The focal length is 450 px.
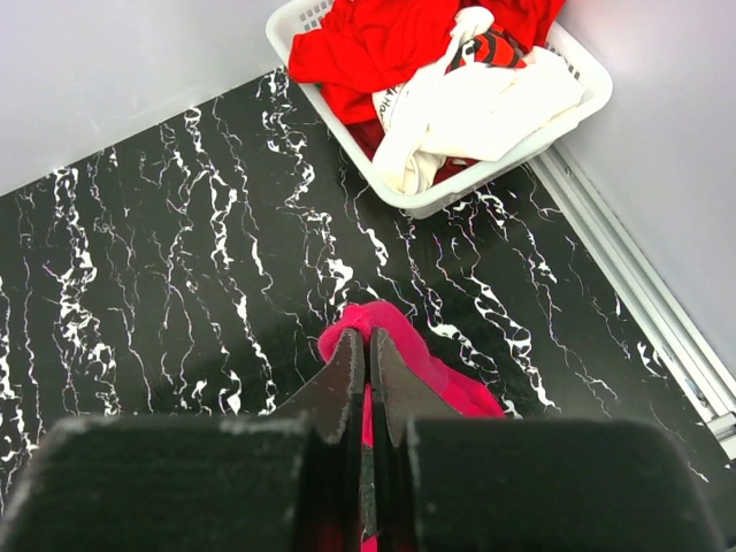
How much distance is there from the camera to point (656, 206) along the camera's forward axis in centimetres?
46.5

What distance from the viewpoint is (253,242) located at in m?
0.57

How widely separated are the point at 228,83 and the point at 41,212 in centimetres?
33.2

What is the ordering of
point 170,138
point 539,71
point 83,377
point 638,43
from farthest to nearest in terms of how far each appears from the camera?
point 170,138
point 83,377
point 539,71
point 638,43

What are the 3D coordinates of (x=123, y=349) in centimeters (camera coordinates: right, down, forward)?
(-30.5, 8.3, 54.7)

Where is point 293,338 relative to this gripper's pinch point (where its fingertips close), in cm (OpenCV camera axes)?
(-8.8, 4.6, 36.3)

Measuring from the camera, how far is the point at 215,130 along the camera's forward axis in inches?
25.58

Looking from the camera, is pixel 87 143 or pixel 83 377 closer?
pixel 83 377

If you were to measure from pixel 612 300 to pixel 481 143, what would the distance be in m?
0.21

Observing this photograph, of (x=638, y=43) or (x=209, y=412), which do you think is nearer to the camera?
(x=638, y=43)

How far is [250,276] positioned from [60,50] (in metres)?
0.36

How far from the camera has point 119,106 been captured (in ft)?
2.07

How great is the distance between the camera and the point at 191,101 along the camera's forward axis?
0.67 metres

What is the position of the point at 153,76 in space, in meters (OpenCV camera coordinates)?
(-0.301, -0.281, 0.612)

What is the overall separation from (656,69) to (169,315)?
1.879 ft

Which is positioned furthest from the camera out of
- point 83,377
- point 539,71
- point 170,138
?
point 170,138

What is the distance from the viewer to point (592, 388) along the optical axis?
1.436ft

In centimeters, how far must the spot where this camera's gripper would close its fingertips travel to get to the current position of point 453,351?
34.1

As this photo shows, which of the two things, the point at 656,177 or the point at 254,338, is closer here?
the point at 656,177

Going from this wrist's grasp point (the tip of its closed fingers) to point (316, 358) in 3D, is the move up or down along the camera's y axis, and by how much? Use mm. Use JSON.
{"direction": "down", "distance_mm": 66}

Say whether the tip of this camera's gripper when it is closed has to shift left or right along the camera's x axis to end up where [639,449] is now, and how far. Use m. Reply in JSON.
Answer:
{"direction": "right", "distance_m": 0.021}

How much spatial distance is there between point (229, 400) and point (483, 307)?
0.30 meters

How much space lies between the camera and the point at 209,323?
53.8 centimetres

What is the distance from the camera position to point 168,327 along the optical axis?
0.55 meters

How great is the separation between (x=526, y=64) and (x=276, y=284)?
0.36 metres

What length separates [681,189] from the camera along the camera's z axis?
42.2 cm

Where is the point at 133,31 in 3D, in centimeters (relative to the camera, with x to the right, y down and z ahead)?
(-29.6, -30.9, 55.2)
